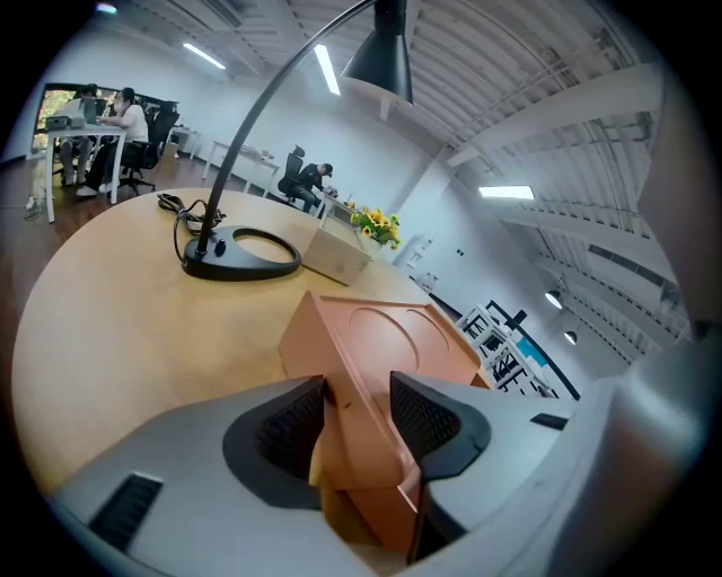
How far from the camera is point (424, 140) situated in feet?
10.070

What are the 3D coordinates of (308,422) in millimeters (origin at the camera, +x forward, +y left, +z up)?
(86, 33, -84)

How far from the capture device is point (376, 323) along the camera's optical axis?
0.626 ft

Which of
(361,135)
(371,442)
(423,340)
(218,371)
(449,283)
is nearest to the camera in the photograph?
(371,442)

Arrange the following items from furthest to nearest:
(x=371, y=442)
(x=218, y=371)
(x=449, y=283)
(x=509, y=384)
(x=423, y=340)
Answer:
(x=449, y=283), (x=509, y=384), (x=423, y=340), (x=218, y=371), (x=371, y=442)

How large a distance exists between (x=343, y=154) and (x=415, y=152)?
1.650 meters

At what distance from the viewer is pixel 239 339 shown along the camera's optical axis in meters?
0.154

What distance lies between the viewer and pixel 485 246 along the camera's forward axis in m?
4.131

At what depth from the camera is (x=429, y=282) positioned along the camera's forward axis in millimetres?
3908

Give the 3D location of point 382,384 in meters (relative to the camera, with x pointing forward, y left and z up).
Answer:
(0.124, -0.016, -0.079)

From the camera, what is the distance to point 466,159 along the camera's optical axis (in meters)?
2.589

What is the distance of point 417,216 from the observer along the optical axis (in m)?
3.712

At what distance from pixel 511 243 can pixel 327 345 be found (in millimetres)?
6146

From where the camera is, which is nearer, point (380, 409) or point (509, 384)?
point (380, 409)

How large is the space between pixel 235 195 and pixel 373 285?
56.4cm

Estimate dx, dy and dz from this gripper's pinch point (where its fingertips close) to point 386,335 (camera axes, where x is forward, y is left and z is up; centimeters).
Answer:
(7.2, -1.8, 0.0)

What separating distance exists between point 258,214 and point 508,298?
6788 mm

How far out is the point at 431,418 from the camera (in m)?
0.068

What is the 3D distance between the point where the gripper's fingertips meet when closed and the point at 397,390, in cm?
2.3

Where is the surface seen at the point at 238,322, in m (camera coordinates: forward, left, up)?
(0.168, 0.143, -0.042)

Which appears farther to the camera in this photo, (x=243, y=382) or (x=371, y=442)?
(x=243, y=382)

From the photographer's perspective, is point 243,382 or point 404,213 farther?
point 404,213

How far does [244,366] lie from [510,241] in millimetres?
6159

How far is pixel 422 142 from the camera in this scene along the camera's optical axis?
3.100 m

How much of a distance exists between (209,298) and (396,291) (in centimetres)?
52.2

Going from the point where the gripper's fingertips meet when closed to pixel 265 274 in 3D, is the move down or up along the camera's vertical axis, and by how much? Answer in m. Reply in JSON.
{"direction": "up", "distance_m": 0.073}

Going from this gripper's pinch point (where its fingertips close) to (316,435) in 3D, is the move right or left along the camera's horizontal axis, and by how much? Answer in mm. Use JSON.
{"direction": "left", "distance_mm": 40}
